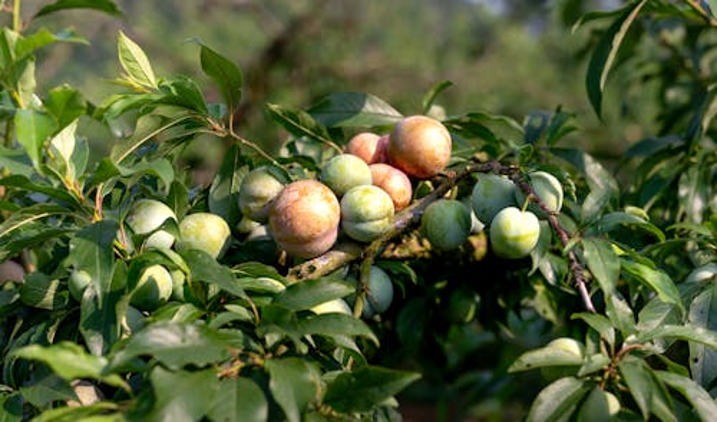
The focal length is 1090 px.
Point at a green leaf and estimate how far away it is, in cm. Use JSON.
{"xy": [175, 345], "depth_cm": 60.7}
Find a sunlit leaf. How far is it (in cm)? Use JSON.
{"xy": [135, 62], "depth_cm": 76.7}
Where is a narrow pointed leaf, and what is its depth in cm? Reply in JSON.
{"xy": [366, 388], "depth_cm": 62.7}
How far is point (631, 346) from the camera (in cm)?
67.2
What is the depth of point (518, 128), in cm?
95.0
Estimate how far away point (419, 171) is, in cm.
81.5
